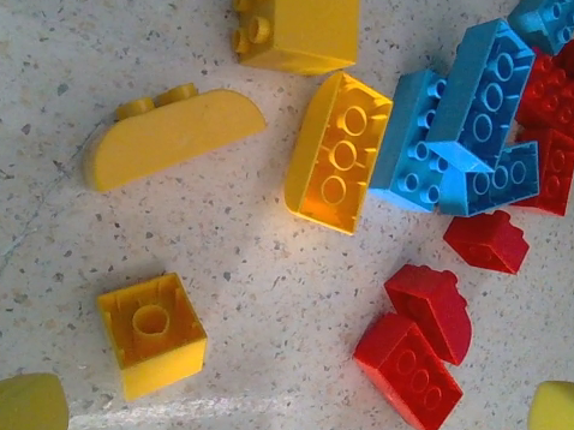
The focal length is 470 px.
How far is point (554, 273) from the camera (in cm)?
33.2
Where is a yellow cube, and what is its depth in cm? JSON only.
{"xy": [298, 10], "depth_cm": 17.2}
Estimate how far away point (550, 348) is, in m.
0.341
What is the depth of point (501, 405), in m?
0.319
